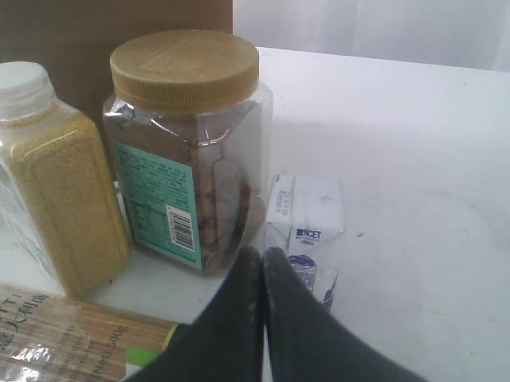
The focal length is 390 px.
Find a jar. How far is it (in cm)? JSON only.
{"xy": [188, 109], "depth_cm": 23.0}
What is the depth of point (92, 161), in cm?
24.6
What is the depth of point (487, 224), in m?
0.366
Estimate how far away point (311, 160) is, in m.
0.444
